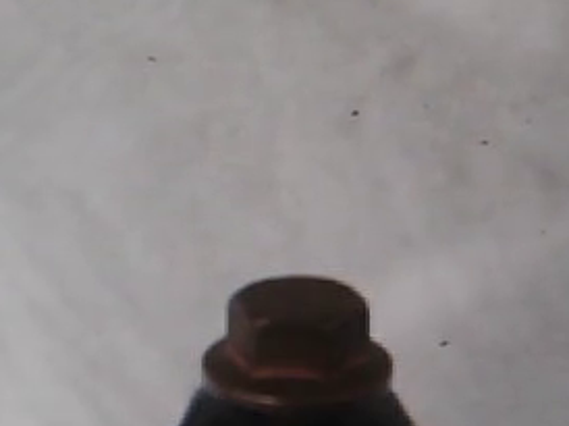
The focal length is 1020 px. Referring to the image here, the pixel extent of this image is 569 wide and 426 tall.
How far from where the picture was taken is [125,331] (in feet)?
0.722

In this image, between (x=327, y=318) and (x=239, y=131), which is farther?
(x=239, y=131)

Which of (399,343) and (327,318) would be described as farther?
(399,343)

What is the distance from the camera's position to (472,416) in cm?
21.6

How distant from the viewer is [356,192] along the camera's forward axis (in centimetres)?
21.8

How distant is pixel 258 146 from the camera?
219 millimetres

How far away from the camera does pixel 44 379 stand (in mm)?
221

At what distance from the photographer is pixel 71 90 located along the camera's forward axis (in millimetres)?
222

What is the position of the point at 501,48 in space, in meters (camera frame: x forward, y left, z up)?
(0.217, -0.046, 0.035)

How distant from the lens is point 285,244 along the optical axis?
0.219 metres

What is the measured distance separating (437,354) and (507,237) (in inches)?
1.13

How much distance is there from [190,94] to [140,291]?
4.4 cm

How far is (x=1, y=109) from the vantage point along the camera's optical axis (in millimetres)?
222

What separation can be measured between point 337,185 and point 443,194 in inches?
0.89

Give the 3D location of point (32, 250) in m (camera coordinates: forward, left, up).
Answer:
(0.221, 0.054, -0.008)
